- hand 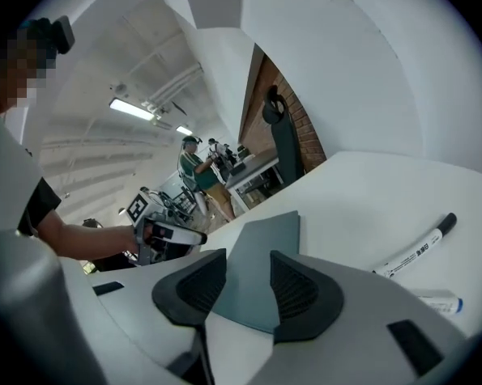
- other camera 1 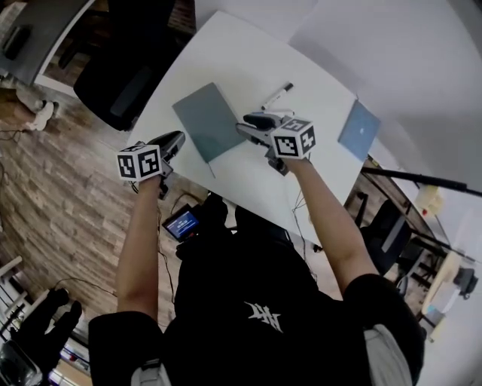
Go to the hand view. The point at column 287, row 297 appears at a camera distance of 0.08 m.
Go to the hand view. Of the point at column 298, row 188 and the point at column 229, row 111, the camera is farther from the point at column 229, row 111.
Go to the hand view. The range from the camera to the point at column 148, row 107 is 1.73 m.
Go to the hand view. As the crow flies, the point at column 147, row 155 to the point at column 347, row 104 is 5.86 m.
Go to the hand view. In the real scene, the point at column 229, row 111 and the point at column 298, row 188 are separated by 2.39 m, point to point.
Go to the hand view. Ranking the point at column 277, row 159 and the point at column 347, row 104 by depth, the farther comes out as the point at column 277, row 159.
